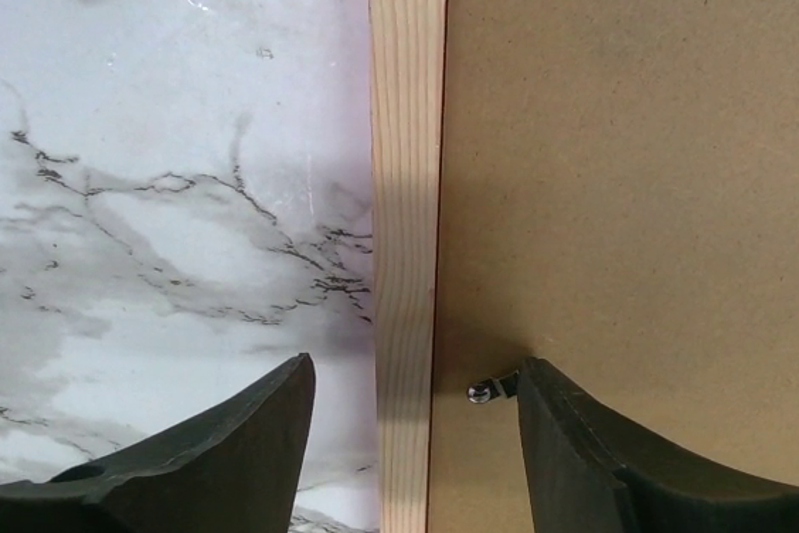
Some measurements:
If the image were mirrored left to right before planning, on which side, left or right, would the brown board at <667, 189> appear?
Left.
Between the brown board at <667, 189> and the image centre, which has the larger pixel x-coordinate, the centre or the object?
The object.
